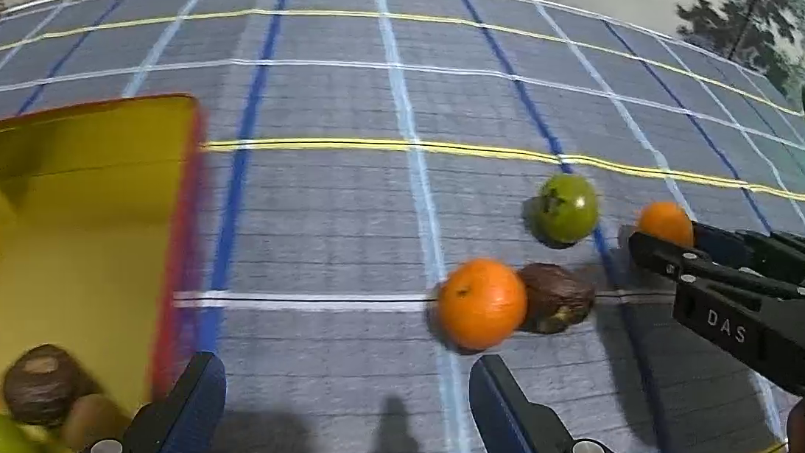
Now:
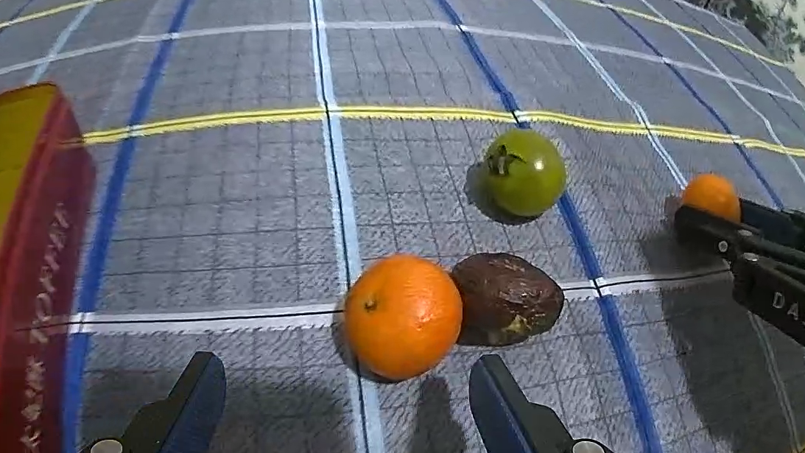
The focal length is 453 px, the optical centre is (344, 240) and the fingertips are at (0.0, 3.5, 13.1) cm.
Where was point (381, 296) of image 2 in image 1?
[472, 285]
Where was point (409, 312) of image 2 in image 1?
[491, 298]
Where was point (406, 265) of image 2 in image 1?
[487, 265]
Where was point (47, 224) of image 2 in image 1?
[190, 214]
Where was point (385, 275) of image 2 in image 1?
[473, 271]
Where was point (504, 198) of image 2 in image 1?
[552, 229]
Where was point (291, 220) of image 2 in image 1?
[387, 229]
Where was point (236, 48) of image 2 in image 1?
[327, 80]
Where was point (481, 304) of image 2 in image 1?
[537, 297]
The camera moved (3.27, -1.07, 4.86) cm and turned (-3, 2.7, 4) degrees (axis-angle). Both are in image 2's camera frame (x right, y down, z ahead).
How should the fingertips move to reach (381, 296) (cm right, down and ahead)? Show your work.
Match in image 1: (472, 285)
Lens distortion: too large to triangulate
Depth ≈ 12.8 cm
Right of the camera = (x - centre x) * depth / focal length = (381 - 344) * 12.8 / 453 = 1.0 cm
Down from the camera = (y - centre y) * depth / focal length = (296 - 240) * 12.8 / 453 = 1.6 cm
From the fingertips = (right, down, depth) - fingertips = (1.0, 1.6, 12.8) - (0.0, 3.5, 13.1) = (1.0, -1.9, -0.3) cm
Is that point where the fingertips would close? no
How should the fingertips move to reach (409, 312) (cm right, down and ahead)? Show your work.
Match in image 1: (491, 298)
Lens distortion: too large to triangulate
Depth ≈ 12.5 cm
Right of the camera = (x - centre x) * depth / focal length = (409 - 344) * 12.5 / 453 = 1.8 cm
Down from the camera = (y - centre y) * depth / focal length = (312 - 240) * 12.5 / 453 = 2.0 cm
From the fingertips = (right, down, depth) - fingertips = (1.8, 2.0, 12.5) - (0.0, 3.5, 13.1) = (1.8, -1.5, -0.6) cm
Is that point where the fingertips would close? maybe
